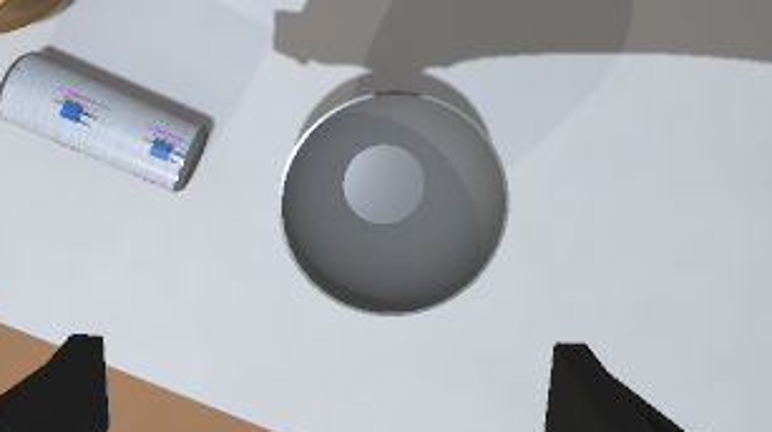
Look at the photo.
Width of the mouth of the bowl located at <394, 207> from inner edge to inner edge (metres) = 0.148
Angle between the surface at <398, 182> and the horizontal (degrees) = 0
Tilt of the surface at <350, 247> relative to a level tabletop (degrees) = 48
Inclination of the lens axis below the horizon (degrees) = 74
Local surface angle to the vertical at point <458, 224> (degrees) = 35
